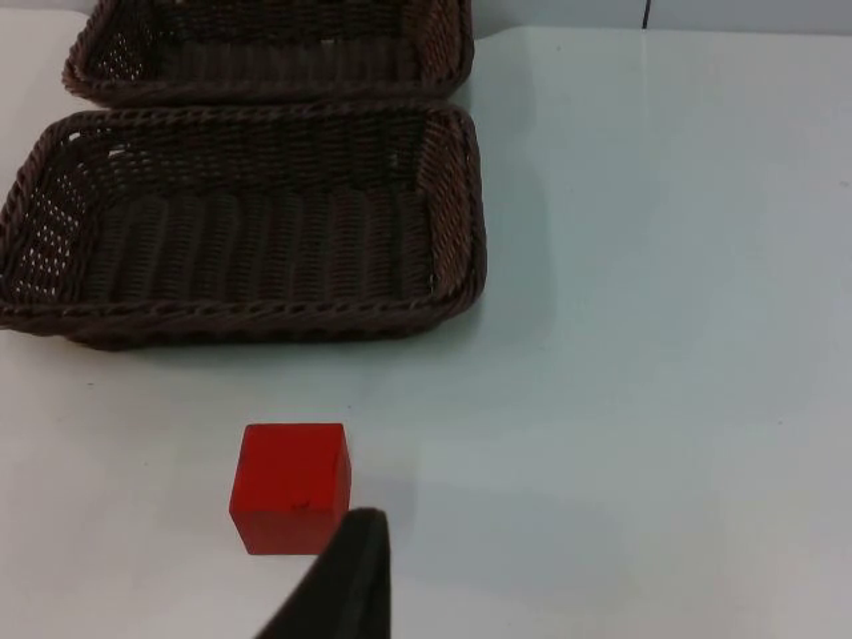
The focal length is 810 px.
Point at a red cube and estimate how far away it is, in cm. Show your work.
Pixel: (294, 471)
Edges: (290, 425), (290, 554)
Span in pixels = 554 - 425 = 129 px
True span ~ 6.5 cm
Depth = focal length * true span / span in pixels = 810 * 6.5 / 129 = 40.8 cm
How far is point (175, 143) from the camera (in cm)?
55.7
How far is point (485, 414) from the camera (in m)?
0.46
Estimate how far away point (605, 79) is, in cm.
66.3
